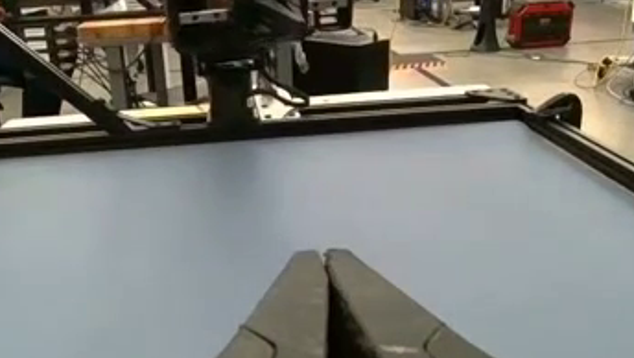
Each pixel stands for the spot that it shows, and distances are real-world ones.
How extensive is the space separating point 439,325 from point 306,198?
1.660ft

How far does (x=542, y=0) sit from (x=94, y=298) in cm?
556.8

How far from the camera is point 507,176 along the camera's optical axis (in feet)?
2.032

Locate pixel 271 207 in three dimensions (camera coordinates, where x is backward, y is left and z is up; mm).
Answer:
(-561, 43, -27)

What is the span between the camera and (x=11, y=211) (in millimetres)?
570

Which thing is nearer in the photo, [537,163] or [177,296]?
[177,296]

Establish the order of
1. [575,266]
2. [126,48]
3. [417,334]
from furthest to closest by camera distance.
1. [126,48]
2. [575,266]
3. [417,334]

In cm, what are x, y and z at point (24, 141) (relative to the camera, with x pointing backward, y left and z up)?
(-72.1, 36.5, 4.8)

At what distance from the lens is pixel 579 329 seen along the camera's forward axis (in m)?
0.384

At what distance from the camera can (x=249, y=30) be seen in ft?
1.816

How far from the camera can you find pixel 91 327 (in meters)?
0.388

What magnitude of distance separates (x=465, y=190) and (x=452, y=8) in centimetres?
531.7

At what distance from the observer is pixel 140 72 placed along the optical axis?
2.065m

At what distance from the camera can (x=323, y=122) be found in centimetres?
76.7

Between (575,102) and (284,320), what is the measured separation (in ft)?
2.460

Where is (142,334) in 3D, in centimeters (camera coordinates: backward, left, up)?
(-38.1, 11.4, -10.1)

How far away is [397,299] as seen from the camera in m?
0.085

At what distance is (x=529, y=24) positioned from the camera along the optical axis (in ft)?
17.198

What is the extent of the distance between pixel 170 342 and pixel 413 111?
19.80 inches

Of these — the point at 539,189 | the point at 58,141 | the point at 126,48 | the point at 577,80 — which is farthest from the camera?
the point at 577,80

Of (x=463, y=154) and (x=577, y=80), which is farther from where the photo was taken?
(x=577, y=80)

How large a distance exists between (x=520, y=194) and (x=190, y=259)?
0.309 meters
